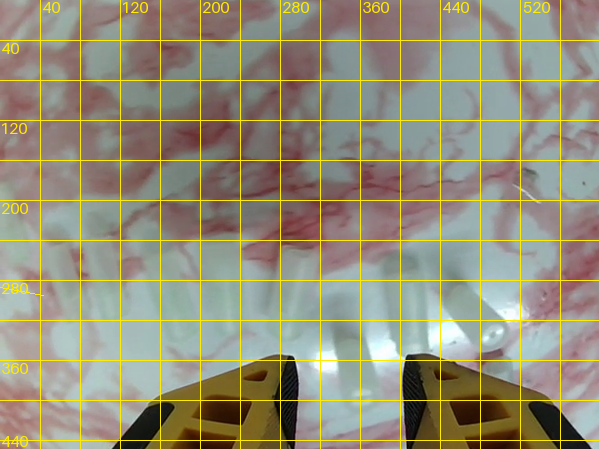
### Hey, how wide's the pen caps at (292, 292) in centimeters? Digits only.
1.5

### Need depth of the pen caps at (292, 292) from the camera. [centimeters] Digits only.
15.0

